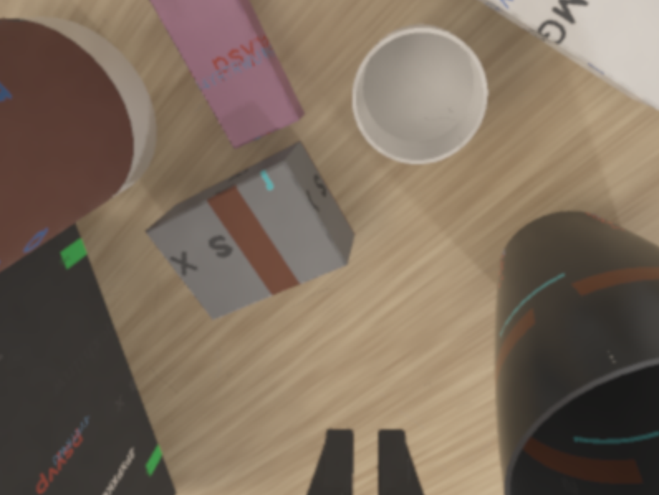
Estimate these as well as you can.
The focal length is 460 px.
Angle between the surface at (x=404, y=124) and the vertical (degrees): 90 degrees
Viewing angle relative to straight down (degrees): 30 degrees
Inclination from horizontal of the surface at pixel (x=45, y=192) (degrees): 90 degrees
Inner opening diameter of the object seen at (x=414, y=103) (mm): 35 mm
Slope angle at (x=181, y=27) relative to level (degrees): 0 degrees
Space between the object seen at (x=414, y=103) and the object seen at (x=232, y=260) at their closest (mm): 25 mm
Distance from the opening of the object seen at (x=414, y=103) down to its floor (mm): 21 mm
